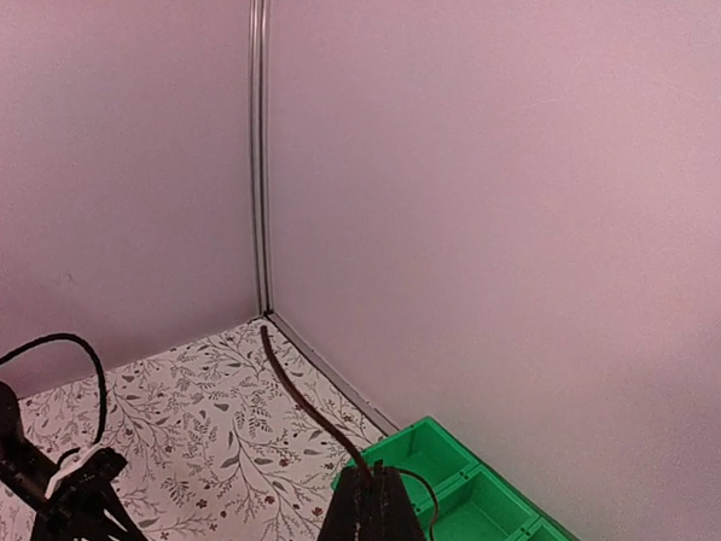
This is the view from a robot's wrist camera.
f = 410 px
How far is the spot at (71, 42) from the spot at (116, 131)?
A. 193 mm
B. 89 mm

A. 193 mm

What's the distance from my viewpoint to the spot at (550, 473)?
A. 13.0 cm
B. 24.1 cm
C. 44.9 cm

C. 44.9 cm

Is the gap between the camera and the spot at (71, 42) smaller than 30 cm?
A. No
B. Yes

A. No

